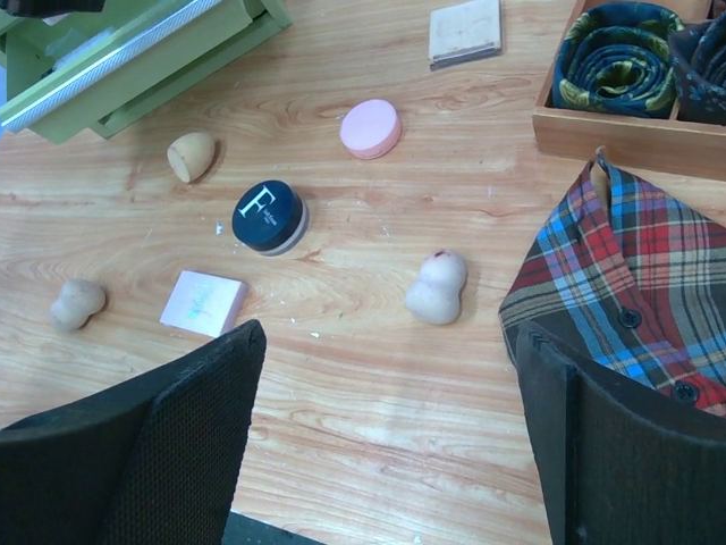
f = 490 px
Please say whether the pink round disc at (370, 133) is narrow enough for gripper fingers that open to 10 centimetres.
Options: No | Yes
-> Yes
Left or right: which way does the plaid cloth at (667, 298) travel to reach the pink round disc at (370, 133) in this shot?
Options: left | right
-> left
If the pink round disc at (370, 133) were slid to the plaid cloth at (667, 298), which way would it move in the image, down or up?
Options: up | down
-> down
